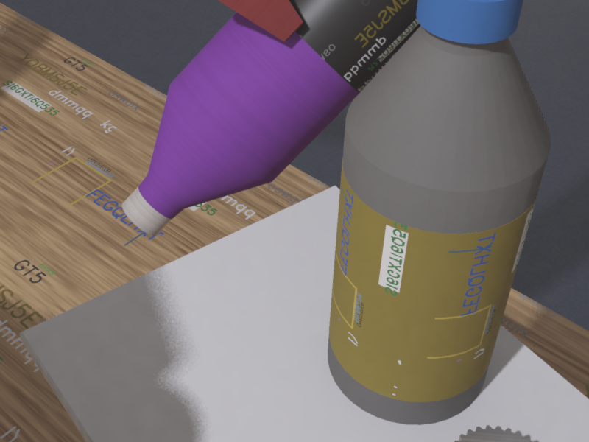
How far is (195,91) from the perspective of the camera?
1.623ft

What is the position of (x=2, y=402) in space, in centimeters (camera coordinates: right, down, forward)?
(-23.0, 14.3, 66.9)

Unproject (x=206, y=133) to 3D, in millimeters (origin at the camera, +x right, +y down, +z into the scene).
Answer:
(-51, -50, 490)

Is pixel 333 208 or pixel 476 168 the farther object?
pixel 333 208

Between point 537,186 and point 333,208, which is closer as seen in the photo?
point 537,186

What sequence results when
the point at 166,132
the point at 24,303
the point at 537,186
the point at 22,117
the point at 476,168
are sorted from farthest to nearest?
the point at 22,117, the point at 24,303, the point at 166,132, the point at 537,186, the point at 476,168

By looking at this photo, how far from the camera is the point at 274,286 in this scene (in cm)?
38.8

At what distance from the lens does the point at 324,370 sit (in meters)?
0.353

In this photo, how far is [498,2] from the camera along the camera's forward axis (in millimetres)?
233

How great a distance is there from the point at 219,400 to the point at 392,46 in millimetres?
249

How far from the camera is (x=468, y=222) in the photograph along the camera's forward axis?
26.2cm

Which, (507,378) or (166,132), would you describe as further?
(166,132)

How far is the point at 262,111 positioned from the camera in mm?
487

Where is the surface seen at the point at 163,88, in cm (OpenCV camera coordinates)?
(-34.9, -35.1, 225.5)

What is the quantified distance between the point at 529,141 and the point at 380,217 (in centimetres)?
5.2

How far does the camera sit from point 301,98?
0.488 metres

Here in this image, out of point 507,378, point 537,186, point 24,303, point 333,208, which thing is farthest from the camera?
point 24,303

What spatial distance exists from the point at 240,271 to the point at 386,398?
0.333ft

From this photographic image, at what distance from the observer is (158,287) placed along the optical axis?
386mm

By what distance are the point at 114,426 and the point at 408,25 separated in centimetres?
28.5

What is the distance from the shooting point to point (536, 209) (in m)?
1.927

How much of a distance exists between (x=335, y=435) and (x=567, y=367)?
43.6 cm

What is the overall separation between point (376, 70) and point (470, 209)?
26.1 centimetres
